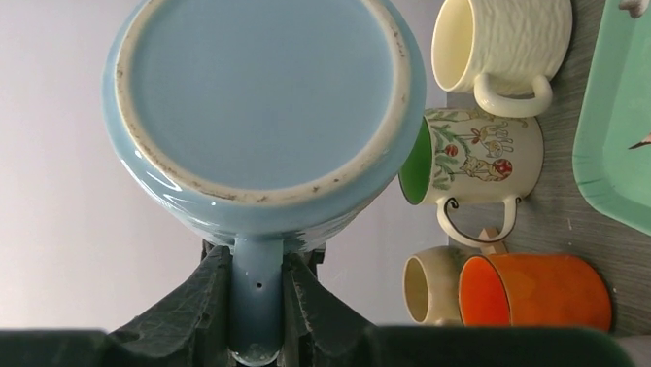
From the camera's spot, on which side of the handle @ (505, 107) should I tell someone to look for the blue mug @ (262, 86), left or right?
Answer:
Left.
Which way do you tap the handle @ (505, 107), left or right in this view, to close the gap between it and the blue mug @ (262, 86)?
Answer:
Left.
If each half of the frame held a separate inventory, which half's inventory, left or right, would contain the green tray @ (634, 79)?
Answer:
Right.
